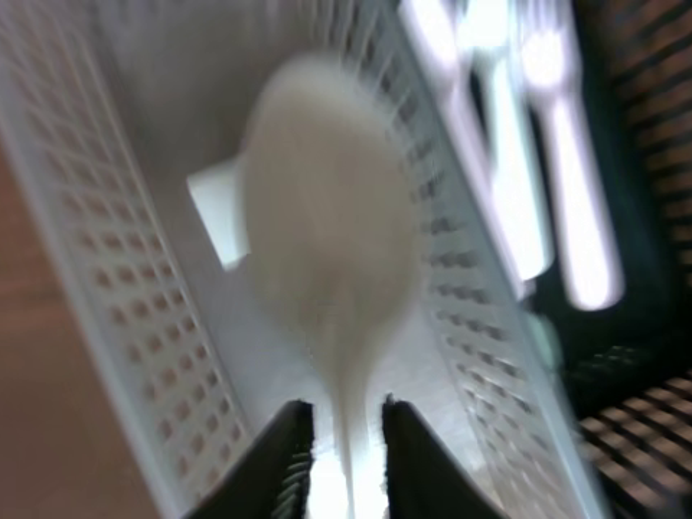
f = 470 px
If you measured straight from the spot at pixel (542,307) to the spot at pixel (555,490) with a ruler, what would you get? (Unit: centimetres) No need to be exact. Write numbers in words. ten centimetres
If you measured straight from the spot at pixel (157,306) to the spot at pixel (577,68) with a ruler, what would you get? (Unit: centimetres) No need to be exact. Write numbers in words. twenty-three centimetres
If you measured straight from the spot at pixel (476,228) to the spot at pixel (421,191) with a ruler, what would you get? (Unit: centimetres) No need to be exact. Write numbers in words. three centimetres
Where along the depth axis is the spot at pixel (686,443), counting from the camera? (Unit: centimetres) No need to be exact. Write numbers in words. eighteen centimetres
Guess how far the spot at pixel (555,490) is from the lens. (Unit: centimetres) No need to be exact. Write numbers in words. seventeen centimetres
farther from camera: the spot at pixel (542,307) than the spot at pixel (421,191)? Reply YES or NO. YES
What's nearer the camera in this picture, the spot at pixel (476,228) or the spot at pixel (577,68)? the spot at pixel (476,228)
